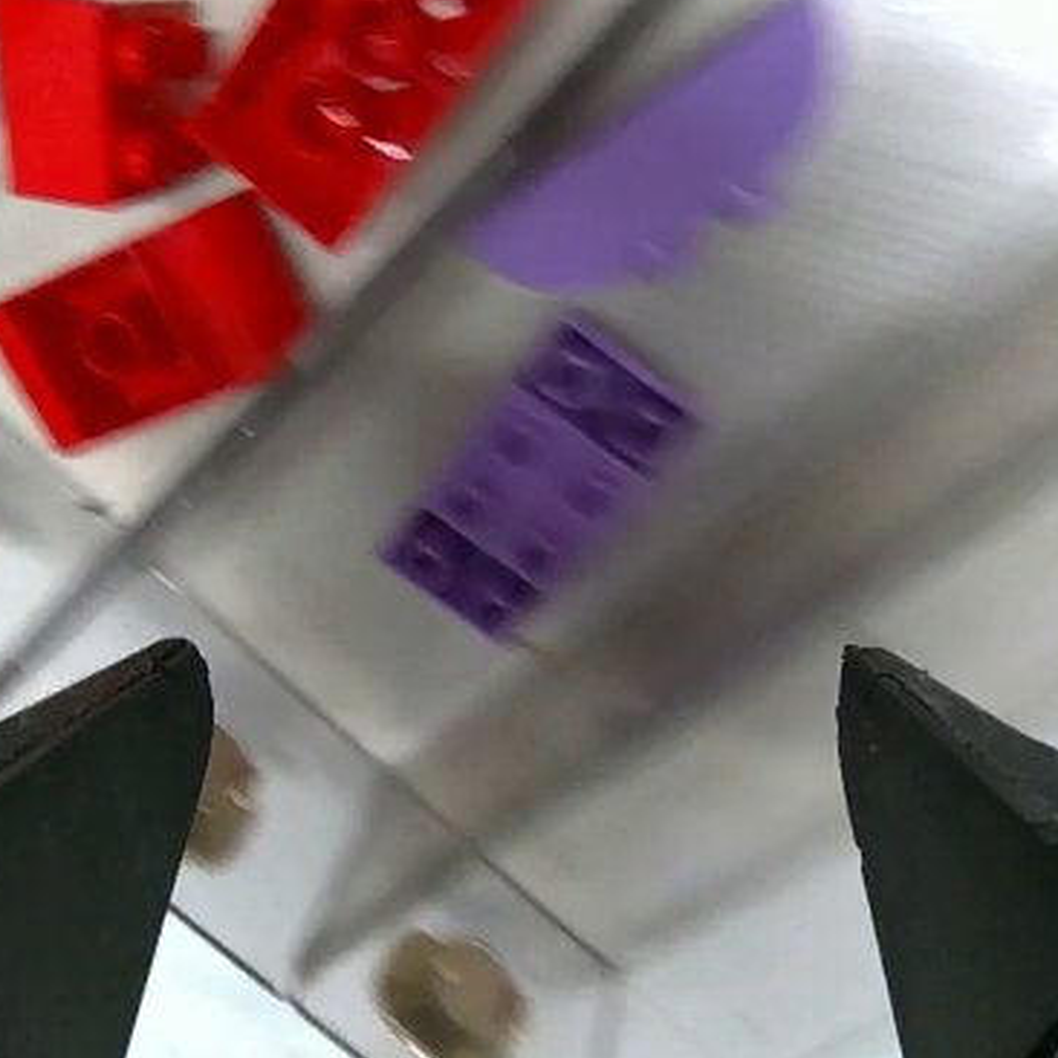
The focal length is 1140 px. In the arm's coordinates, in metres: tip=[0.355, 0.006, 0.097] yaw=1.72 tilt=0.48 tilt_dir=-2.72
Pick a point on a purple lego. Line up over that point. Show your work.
Purple lego: at (622, 212)
Spot straight below the gripper: (582, 494)
Offset right in the image: about 0.008 m
Offset up in the image: about 0.052 m
Image right, in the arm's axes = (cos(yaw), sin(yaw)) = (cos(1.72), sin(1.72)) = (-0.149, 0.989)
Image up, in the arm's axes = (-sin(yaw), cos(yaw)) = (-0.989, -0.149)
Move = offset right * image right + offset up * image up = 0.008 * (-0.149, 0.989) + 0.052 * (-0.989, -0.149) = (-0.053, 0.000) m
New position = tip + move = (0.355, 0.006) + (-0.053, 0.000) = (0.302, 0.006) m
Length of the move = sqrt((-0.053)^2 + 0.000^2) = 0.053 m
Lined up before moving (within 0.02 m)? 0.053 >= 0.02, so no
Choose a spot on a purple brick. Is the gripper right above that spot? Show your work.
Purple brick: at (585, 371)
Spot straight below the gripper: (582, 494)
Offset right in the image: about 0.001 m
Offset up in the image: about 0.024 m
Image right, in the arm's axes = (cos(yaw), sin(yaw)) = (cos(1.72), sin(1.72)) = (-0.149, 0.989)
Image up, in the arm's axes = (-sin(yaw), cos(yaw)) = (-0.989, -0.149)
Move = offset right * image right + offset up * image up = 0.001 * (-0.149, 0.989) + 0.024 * (-0.989, -0.149) = (-0.024, -0.003) m
New position = tip + move = (0.355, 0.006) + (-0.024, -0.003) = (0.331, 0.003) m
Length of the move = sqrt((-0.024)^2 + (-0.003)^2) = 0.024 m
Lined up (within 0.02 m)? 0.024 >= 0.02, so no
